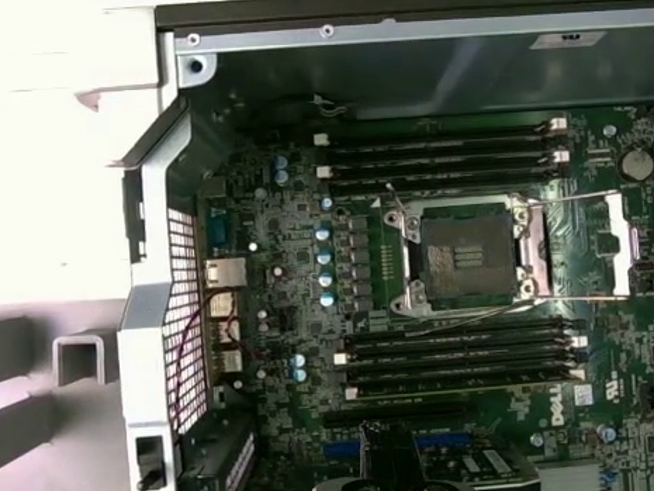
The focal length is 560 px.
Query: Estimate how far from the lens point (530, 320) is.
Result: 13.7 inches.
Query: Taking 7 inches as the threshold, is point (429, 148) beyond it from the camera? True or false?
Result: True.
Query: Point (33, 401) is how far from the camera?
Result: 14.0 inches.
Query: Tell me the distance between the camera and point (16, 346).
Result: 14.2 inches.
Query: From this vantage point, how far off is point (228, 270)?
Result: 12.8 inches.
Query: Guess how far point (328, 201) is from the lens.
Result: 13.7 inches.
